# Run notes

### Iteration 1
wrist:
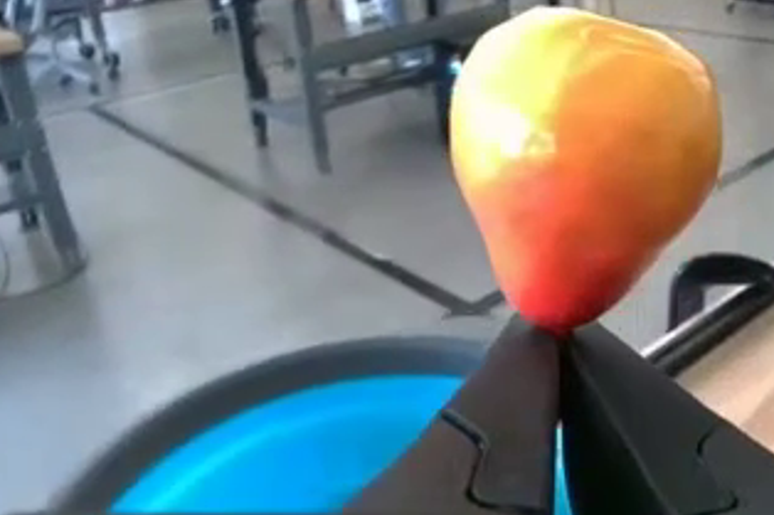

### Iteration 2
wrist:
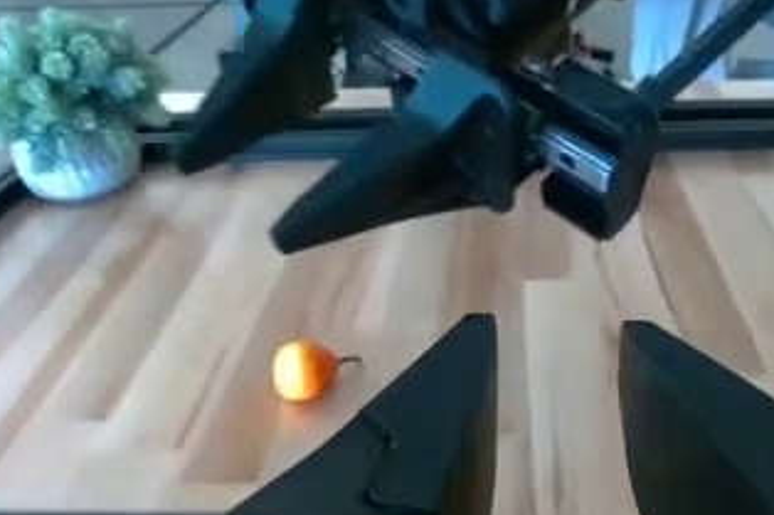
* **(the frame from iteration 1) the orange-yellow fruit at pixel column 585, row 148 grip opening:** 3.3 centimeters

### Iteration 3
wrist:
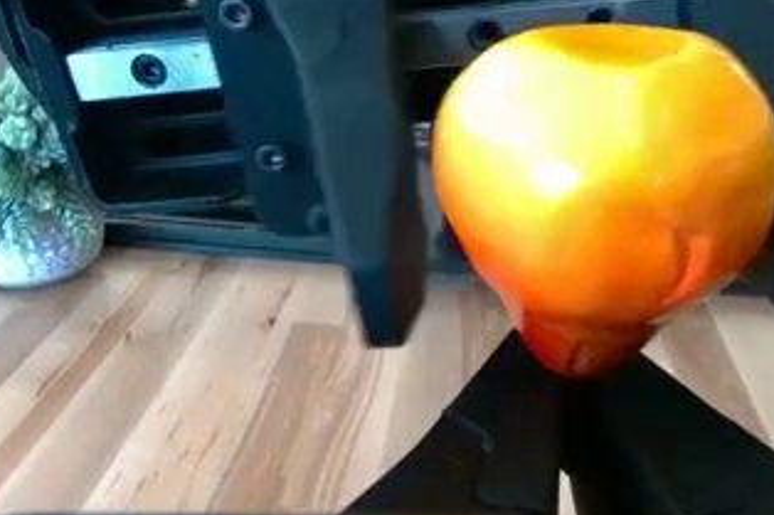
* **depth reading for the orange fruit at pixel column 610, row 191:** 7.1 centimeters
